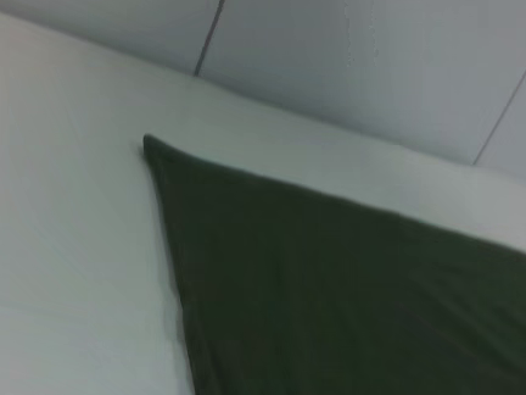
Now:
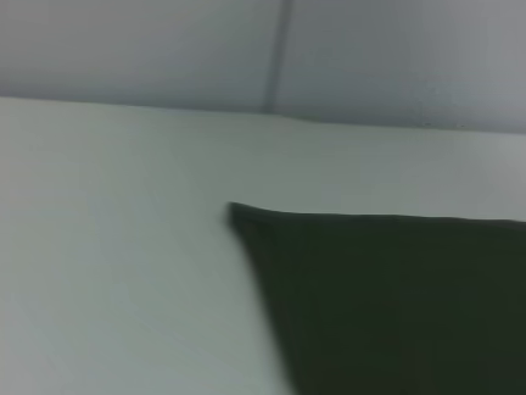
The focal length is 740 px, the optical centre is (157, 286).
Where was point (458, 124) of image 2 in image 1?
[363, 128]
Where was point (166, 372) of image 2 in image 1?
[57, 258]
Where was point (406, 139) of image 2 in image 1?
[315, 128]
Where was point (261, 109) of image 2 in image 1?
[188, 70]
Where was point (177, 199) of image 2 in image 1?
[94, 123]
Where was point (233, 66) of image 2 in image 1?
[170, 21]
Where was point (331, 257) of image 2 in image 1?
[231, 203]
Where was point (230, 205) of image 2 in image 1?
[145, 137]
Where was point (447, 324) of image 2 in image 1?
[322, 276]
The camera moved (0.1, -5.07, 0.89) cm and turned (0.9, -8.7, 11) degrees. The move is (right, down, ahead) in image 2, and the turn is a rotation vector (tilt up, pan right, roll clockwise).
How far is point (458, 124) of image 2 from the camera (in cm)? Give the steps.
In image 1: (363, 128)
Lens distortion: small
Without the rotation = (363, 128) rotated by (-0.9, 8.7, -11) degrees = (453, 83)
Parallax in y = 83 - 124 = -41 px
Pixels from centre = 83 - 286 = -203 px
Depth = (focal length * move down - pixels from centre * move ahead) / parallax = (740 * (-5.07) - (-203) * 0.89) / (-41) = (-3751.8 - (-180.67)) / (-41) = -3571.13 / (-41) = 87.1 cm
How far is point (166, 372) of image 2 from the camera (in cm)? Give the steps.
In image 1: (57, 258)
Lens distortion: small
Without the rotation = (57, 258) rotated by (-0.9, 8.7, -11) degrees = (167, 278)
Parallax in y = 278 - 372 = -94 px
Pixels from centre = 278 - 286 = -8 px
Depth = (focal length * move down - pixels from centre * move ahead) / parallax = (740 * (-5.07) - (-8) * 0.89) / (-94) = (-3751.8 - (-7.12)) / (-94) = -3744.68 / (-94) = 39.8 cm
